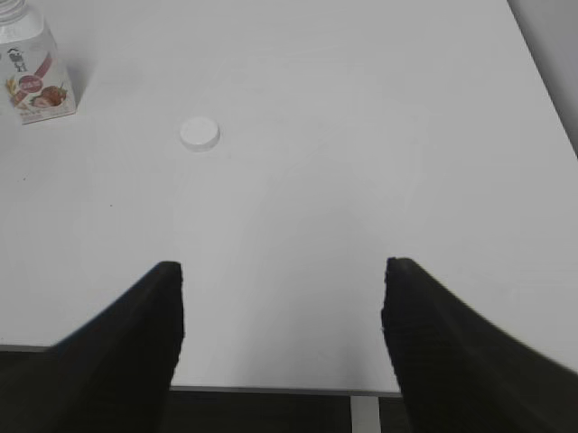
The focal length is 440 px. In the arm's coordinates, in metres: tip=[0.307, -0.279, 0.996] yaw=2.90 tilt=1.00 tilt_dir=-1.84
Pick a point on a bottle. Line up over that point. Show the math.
Bottle: pixel (34, 80)
Going straight down, the gripper lands at: (271, 413)
Gap right in the picture ≈ -0.217 m
Gap up in the picture ≈ 0.276 m
Picture right, in the arm's axes = (cos(yaw), sin(yaw)) = (cos(2.90), sin(2.90)) = (-0.971, 0.239)
Picture up, in the arm's axes = (-sin(yaw), cos(yaw)) = (-0.239, -0.971)
Move = gap right × picture right + gap up × picture up = -0.217 × (-0.971, 0.239) + 0.276 × (-0.239, -0.971) = (0.145, -0.320) m
New position = tip + move = (0.307, -0.279) + (0.145, -0.320) = (0.452, -0.599) m
Length of the move = √(0.145² + (-0.320)²) = 0.351 m
Lined up before moving (within 0.02 m)? 0.351 ≥ 0.02, so no
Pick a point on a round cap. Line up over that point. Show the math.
Round cap: pixel (200, 131)
Going straight down, the gripper lands at: (271, 413)
Gap right in the picture ≈ -0.073 m
Gap up in the picture ≈ 0.263 m
Picture right, in the arm's axes = (cos(yaw), sin(yaw)) = (cos(2.90), sin(2.90)) = (-0.971, 0.239)
Picture up, in the arm's axes = (-sin(yaw), cos(yaw)) = (-0.239, -0.971)
Move = gap right × picture right + gap up × picture up = -0.073 × (-0.971, 0.239) + 0.263 × (-0.239, -0.971) = (0.008, -0.273) m
New position = tip + move = (0.307, -0.279) + (0.008, -0.273) = (0.315, -0.552) m
Length of the move = √(0.008² + (-0.273)²) = 0.273 m
Lined up before moving (within 0.02 m)? 0.273 ≥ 0.02, so no
